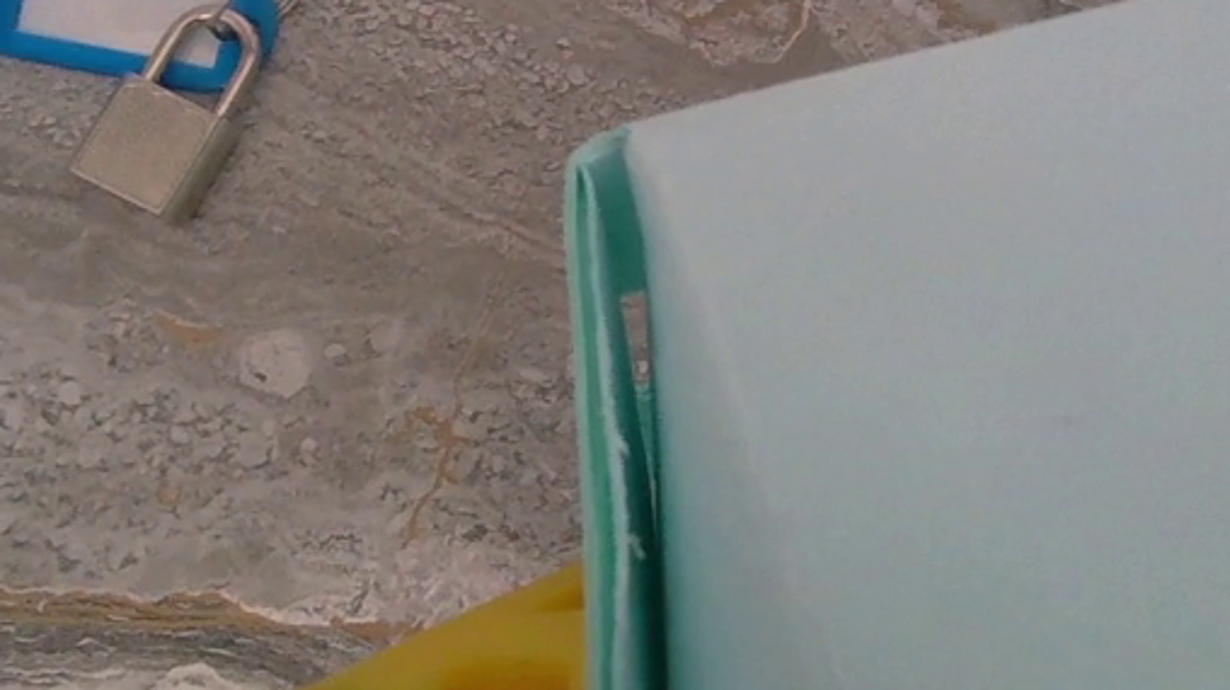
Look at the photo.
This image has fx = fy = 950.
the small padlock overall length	0.03 meters.
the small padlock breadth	0.02 meters.
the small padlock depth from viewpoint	0.14 meters.
